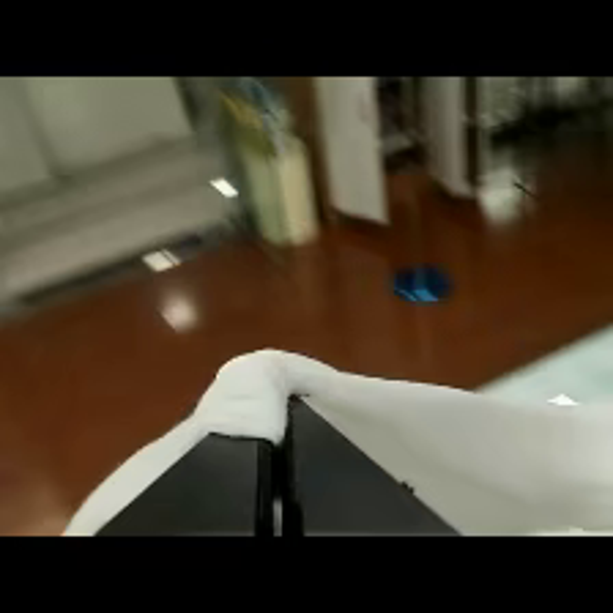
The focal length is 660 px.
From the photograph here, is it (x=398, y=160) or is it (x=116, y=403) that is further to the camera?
(x=398, y=160)

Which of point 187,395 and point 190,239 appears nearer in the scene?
point 187,395

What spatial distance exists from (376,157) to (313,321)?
0.568 meters

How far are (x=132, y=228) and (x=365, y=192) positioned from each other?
2.606ft

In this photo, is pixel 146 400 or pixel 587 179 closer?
pixel 146 400

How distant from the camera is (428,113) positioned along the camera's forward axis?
2.363 metres

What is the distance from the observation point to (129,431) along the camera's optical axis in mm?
1689

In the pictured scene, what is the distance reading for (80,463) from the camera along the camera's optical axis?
5.333 ft

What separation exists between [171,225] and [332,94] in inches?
27.96

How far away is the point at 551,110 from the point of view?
8.121 feet

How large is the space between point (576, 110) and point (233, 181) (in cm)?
135.7

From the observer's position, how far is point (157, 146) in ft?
7.081

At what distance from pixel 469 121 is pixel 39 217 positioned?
1.491 metres

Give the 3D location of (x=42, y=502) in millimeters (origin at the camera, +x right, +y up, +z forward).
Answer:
(-569, -434, 1537)

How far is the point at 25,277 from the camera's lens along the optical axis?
215.0 centimetres

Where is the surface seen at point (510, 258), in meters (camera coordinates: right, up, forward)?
(0.711, 0.185, 2.079)

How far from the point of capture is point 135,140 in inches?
83.52

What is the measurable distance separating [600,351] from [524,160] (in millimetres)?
1685

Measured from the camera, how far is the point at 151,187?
2215mm

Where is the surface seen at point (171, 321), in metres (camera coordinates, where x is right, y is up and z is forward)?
(-0.358, -0.014, 2.058)

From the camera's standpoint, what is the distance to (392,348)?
5.850ft
